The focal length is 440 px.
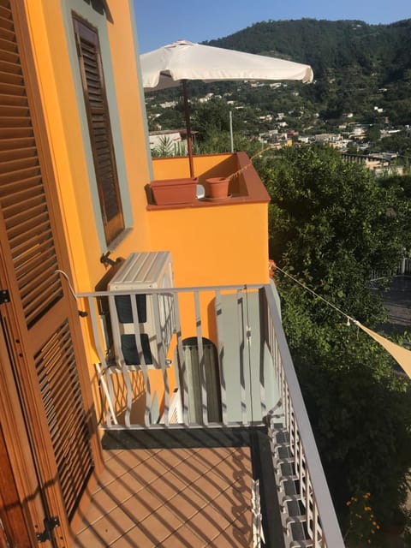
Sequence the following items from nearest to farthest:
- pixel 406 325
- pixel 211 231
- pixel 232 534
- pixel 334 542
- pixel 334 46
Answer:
pixel 334 542, pixel 232 534, pixel 211 231, pixel 406 325, pixel 334 46

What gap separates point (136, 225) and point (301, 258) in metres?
8.59

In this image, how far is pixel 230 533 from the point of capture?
220cm

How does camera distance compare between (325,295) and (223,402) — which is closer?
(223,402)

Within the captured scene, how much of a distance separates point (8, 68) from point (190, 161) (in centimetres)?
473

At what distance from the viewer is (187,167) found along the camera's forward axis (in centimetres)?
766

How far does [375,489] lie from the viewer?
27.3 ft

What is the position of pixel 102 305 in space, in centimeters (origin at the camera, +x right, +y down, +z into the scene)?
(-70, 21, 298)

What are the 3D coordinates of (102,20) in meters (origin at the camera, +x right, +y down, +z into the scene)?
(-0.87, -2.13, 3.71)

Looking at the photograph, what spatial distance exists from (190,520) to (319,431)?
7.00 meters

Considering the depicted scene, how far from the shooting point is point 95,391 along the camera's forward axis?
2852 millimetres

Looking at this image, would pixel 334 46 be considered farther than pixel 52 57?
Yes

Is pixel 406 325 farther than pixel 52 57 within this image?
Yes

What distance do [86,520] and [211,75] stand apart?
4.71 m

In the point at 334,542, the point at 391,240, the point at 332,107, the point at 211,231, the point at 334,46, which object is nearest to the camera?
the point at 334,542

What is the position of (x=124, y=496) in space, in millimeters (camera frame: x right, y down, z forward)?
(-451, 1237, 2461)

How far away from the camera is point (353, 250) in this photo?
11711 millimetres

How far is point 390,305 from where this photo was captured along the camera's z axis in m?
20.2

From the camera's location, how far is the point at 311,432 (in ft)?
4.97

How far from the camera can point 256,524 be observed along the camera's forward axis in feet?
7.16

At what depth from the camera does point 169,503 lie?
239 cm

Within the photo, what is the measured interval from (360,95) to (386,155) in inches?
1022

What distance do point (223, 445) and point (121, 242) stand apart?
1.74m
